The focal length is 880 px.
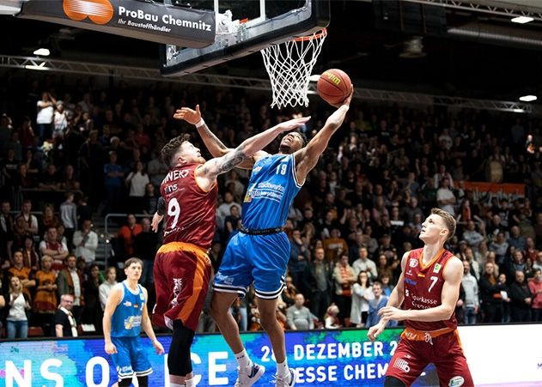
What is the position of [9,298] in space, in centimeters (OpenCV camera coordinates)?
(-412, 165, 1377)

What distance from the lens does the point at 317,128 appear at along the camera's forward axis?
2208 centimetres

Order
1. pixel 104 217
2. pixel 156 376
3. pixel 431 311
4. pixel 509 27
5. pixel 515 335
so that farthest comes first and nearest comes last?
pixel 509 27 → pixel 104 217 → pixel 515 335 → pixel 156 376 → pixel 431 311

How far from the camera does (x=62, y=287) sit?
1441cm

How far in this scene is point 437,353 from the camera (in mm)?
7270

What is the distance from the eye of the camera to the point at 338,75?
7301 mm

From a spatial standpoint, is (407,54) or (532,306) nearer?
(532,306)

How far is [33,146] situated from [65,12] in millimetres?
10635

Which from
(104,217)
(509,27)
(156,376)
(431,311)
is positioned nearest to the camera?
(431,311)

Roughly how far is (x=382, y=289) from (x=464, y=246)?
298cm

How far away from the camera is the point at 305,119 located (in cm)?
666

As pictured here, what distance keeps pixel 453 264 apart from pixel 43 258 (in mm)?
8902

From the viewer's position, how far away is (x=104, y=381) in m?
11.1

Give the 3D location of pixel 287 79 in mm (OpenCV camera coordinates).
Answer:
(201, -1410, 10812)

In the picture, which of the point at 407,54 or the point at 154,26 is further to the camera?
the point at 407,54

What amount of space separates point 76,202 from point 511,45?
1116 cm

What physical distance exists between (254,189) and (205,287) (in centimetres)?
92

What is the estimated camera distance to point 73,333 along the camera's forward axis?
43.2 feet

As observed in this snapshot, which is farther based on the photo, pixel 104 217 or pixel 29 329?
pixel 104 217

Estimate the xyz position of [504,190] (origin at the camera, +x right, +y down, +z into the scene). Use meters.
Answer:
(6.36, -0.09, 23.86)

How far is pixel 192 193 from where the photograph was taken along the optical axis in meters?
6.95

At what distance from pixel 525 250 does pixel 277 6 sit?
12.5 metres

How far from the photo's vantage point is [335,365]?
1260 cm
